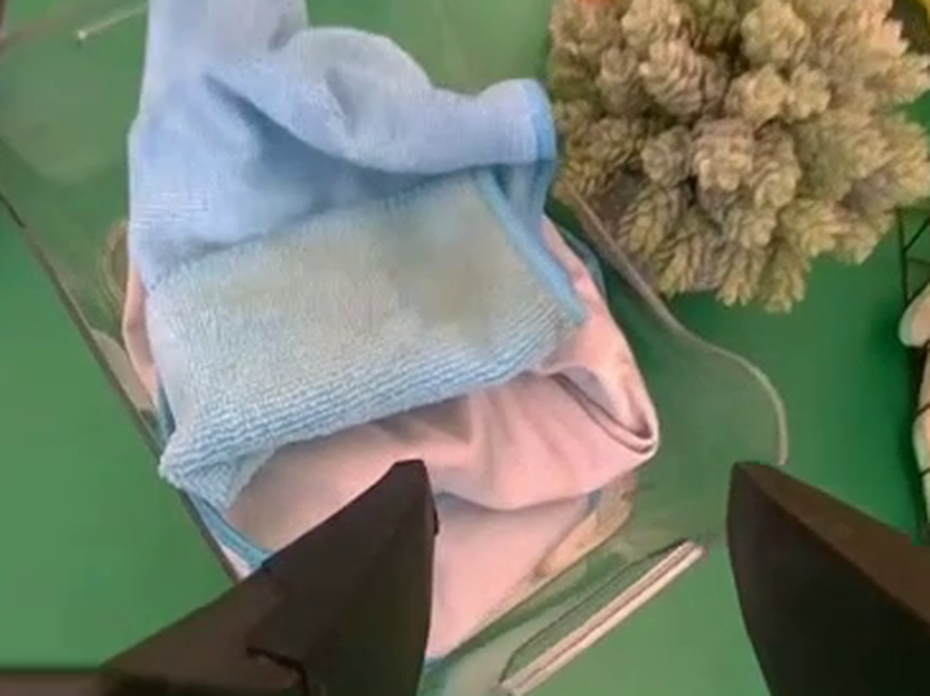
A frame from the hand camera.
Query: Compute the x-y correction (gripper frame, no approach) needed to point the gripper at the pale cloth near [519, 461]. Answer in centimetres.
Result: Move the gripper 0.6 centimetres left and 7.2 centimetres down.
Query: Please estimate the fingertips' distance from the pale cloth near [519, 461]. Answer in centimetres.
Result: Looks like 17.6 centimetres.
